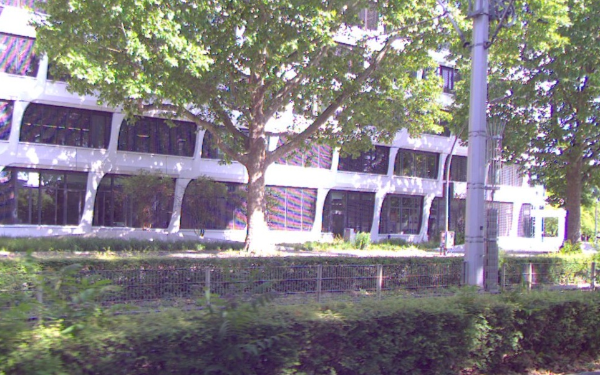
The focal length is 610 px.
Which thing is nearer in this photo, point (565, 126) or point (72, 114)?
point (72, 114)

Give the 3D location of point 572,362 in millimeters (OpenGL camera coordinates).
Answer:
(3036, -1923, -7422)

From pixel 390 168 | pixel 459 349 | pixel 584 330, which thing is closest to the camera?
pixel 459 349

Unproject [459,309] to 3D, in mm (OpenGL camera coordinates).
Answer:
(1558, -1168, -6368)

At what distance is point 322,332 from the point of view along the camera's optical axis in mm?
5357

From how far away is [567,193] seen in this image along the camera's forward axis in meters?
44.5

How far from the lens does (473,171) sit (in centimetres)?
1273

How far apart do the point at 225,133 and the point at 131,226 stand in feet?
22.3

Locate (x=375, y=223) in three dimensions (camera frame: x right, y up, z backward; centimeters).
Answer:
(571, -276, -4939)

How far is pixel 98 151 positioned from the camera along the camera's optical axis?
35005 mm

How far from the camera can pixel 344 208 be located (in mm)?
47509

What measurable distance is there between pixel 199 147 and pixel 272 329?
3524 cm

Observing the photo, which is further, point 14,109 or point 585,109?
point 585,109

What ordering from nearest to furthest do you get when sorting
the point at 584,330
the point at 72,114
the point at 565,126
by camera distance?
the point at 584,330 → the point at 72,114 → the point at 565,126

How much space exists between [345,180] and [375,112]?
1422 cm

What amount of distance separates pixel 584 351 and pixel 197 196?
93.1 feet

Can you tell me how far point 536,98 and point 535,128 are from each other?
4.55 meters

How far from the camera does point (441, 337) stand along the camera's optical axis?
20.3 ft

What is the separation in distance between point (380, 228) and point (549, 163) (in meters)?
13.2

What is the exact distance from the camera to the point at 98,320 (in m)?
4.27

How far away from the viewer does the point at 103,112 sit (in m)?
35.6

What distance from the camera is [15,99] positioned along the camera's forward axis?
32.0m

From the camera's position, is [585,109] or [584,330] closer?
[584,330]
